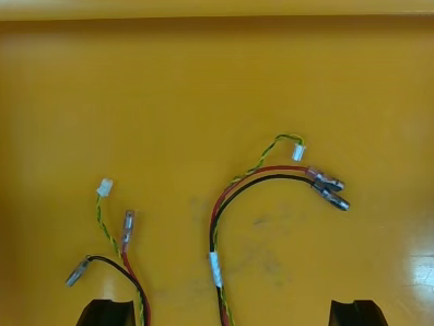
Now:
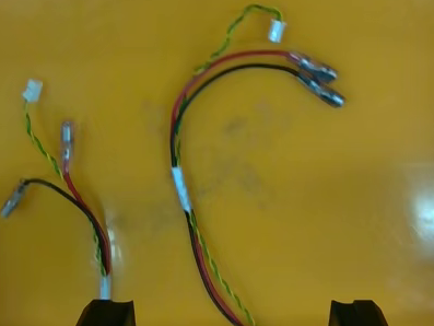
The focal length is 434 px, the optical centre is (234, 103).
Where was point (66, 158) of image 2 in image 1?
[125, 241]
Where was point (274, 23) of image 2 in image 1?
[297, 147]
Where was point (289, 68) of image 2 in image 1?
[307, 179]
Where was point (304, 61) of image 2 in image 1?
[319, 175]
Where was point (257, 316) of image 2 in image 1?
out of view
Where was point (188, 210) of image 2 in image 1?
[220, 286]
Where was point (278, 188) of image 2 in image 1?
[293, 271]
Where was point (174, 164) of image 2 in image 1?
[211, 249]
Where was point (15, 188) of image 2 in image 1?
[81, 263]
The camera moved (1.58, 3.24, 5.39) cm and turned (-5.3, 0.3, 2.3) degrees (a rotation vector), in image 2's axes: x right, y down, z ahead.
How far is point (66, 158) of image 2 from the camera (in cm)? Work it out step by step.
Match in image 1: (125, 241)
Lens distortion: small
Without the rotation = (125, 241) rotated by (5.3, -0.3, -2.3) degrees = (130, 202)
Parallax in x = 130 - 66 = 64 px
Pixels from centre = 130 - 234 = -104 px
Depth = (focal length * move right - pixels from centre * move ahead) / parallax = (434 * 1.58 - (-104) * 5.39) / 64 = (685.72 - (-560.56)) / 64 = 1246.28 / 64 = 19.5 cm
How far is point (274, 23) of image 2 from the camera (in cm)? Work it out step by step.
Match in image 1: (297, 147)
Lens distortion: small
Without the rotation = (297, 147) rotated by (5.3, -0.3, -2.3) degrees = (295, 104)
Parallax in y = 104 - 23 = 81 px
Pixels from centre = 104 - 103 = 1 px
Depth = (focal length * move down - pixels from centre * move ahead) / parallax = (434 * 3.24 - 1 * 5.39) / 81 = (1406.16 - 5.39) / 81 = 1400.77 / 81 = 17.3 cm
